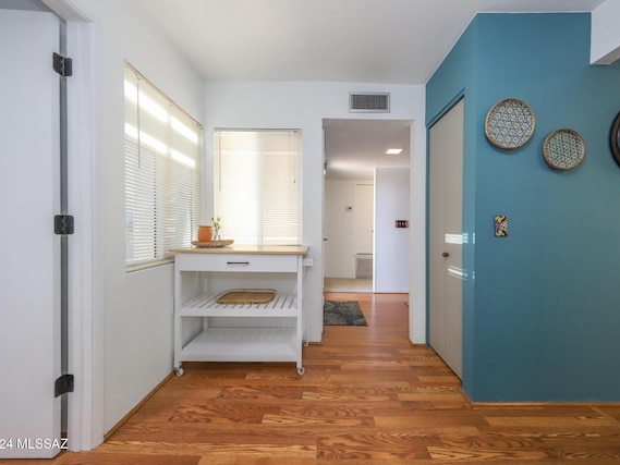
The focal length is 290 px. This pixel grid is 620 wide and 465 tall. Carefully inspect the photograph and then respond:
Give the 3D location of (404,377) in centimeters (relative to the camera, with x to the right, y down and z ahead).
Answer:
(74, 112, 222)

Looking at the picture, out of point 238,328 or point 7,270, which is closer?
point 7,270

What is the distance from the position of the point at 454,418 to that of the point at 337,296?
316 cm

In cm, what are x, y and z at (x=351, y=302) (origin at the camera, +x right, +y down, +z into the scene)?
(65, 108, 446)

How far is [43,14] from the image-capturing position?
4.68 ft

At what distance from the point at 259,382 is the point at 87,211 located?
158 cm

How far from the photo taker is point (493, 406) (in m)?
1.82

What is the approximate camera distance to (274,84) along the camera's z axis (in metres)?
2.79

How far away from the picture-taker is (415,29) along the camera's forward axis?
6.59 feet

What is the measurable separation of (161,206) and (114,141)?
0.62 meters

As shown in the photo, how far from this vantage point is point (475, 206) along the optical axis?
1816 mm

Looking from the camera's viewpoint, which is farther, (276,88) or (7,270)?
(276,88)

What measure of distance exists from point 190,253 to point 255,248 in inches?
19.4

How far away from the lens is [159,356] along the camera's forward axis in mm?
2114

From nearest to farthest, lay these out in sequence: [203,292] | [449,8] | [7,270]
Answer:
[7,270] < [449,8] < [203,292]

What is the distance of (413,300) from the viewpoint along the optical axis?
111 inches

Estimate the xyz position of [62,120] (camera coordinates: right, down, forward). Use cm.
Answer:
(-122, -55, 149)

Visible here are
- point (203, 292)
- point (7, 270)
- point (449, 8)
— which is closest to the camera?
point (7, 270)

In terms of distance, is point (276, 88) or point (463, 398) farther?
point (276, 88)

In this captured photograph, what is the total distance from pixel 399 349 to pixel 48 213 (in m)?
2.75

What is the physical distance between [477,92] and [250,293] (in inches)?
88.8

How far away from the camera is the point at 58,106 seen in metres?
1.46

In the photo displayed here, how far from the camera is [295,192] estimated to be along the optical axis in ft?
9.46
